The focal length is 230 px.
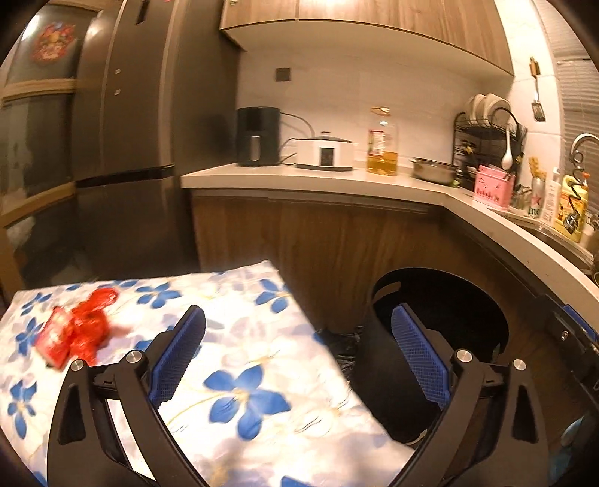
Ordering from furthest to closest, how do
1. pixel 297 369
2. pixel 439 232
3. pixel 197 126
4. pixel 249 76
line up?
pixel 249 76
pixel 197 126
pixel 439 232
pixel 297 369

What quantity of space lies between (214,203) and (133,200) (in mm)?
335

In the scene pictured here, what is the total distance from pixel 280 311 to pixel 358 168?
984 mm

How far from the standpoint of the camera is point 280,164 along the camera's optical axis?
112.7 centimetres

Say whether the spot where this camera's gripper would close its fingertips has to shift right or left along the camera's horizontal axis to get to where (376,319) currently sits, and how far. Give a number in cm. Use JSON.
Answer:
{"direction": "right", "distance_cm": 9.0}

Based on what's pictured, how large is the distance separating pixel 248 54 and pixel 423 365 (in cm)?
154.3

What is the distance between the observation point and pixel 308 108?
1.118 meters

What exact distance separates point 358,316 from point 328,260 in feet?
1.025

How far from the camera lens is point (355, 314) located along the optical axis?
957 millimetres

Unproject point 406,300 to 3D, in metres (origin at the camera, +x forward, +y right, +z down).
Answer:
(0.379, 0.197, 0.099)

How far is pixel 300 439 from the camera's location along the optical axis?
171 millimetres

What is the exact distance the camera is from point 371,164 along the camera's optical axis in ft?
3.348

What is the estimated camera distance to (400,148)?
1.140 metres

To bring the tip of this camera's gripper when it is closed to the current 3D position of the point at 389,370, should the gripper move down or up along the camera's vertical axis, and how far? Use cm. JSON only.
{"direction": "down", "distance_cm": 11.0}

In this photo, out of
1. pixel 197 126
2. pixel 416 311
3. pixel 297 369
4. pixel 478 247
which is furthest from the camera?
pixel 197 126

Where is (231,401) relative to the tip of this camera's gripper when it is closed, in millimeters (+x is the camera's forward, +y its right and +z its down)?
(76, -73, 138)

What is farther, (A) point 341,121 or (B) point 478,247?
(A) point 341,121

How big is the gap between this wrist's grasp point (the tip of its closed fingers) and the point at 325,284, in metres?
0.788

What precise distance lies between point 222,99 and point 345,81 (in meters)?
0.672

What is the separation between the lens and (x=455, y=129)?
3.305 feet

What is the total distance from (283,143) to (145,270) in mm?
926

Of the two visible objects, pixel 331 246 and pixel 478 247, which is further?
pixel 331 246

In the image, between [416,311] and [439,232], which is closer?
[416,311]

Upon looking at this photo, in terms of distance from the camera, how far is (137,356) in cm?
6.3

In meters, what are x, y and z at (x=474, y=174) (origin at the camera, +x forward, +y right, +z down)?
(0.921, 0.931, -0.376)

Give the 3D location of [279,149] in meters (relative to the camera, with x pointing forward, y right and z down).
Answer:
(1.139, -0.095, -0.501)

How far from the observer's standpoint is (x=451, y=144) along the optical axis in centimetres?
106.9
